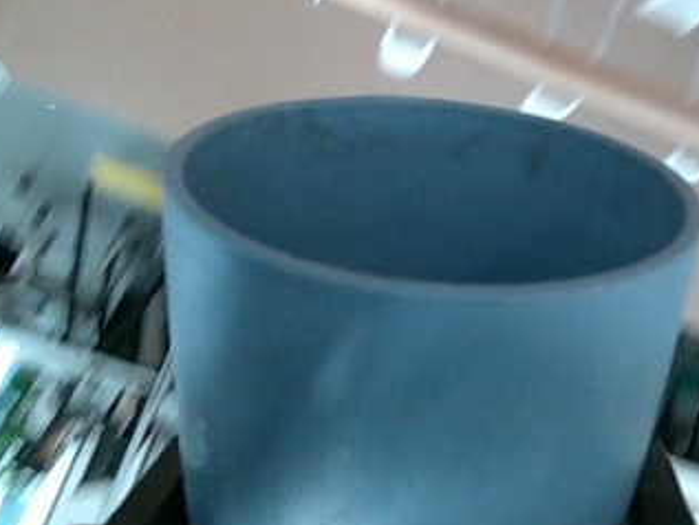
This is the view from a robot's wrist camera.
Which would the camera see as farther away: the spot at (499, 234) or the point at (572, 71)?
point at (572, 71)
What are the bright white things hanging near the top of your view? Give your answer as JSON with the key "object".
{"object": "ceiling lights"}
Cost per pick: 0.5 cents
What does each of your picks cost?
0.5 cents
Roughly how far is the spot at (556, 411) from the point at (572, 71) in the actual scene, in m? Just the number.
0.23
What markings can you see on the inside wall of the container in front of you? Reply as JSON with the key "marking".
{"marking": "dark smudges"}
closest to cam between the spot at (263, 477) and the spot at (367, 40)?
spot at (263, 477)
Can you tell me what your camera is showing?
A large blue round container with an open top fills much of the view, with a blurry, cluttered room and ceiling lights behind it.
